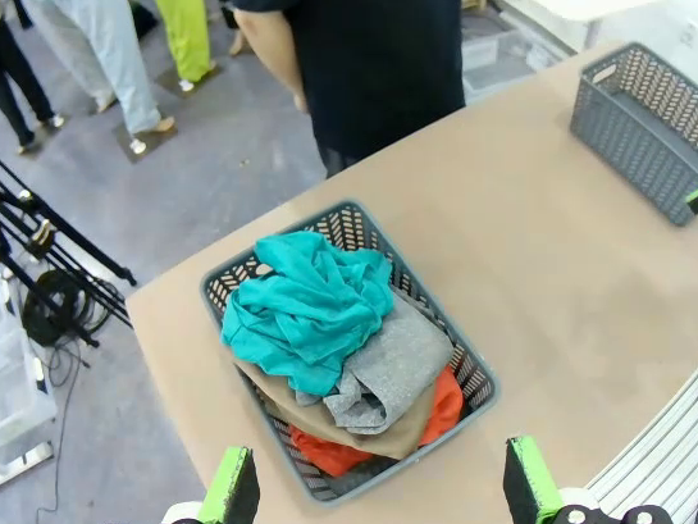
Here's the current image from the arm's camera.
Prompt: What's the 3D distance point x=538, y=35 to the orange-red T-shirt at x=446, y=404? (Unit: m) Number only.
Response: 2.391

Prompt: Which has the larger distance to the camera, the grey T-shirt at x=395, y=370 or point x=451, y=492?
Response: point x=451, y=492

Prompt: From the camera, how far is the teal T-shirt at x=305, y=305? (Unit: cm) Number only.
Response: 40.4

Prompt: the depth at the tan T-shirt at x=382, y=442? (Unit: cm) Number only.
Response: 42.0

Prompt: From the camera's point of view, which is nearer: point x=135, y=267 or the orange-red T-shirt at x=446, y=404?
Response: orange-red T-shirt at x=446, y=404

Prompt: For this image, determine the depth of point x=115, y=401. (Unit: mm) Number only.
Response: 1476

